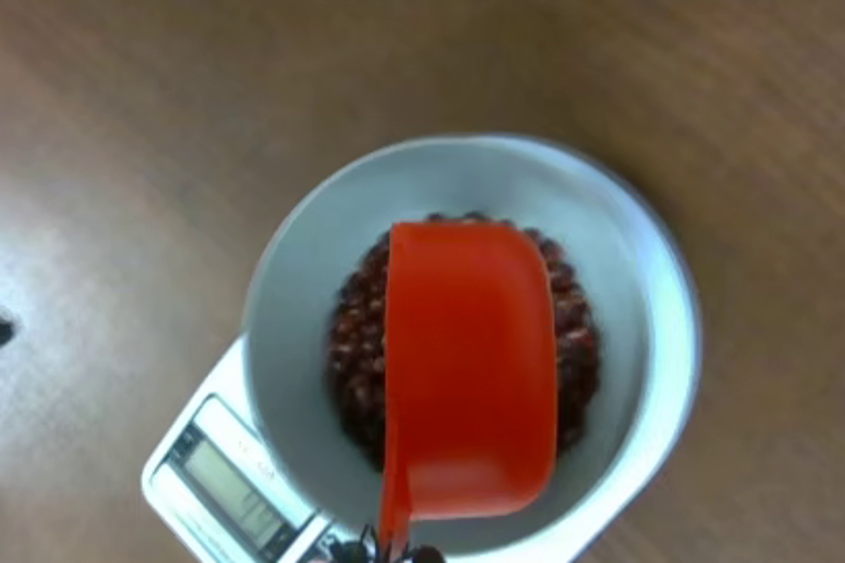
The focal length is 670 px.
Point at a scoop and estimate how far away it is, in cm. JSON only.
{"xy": [468, 330], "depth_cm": 12.0}
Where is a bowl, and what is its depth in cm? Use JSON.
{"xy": [450, 176], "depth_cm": 20.6}
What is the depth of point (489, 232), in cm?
13.1
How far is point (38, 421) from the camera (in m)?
0.333
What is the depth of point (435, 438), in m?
0.117
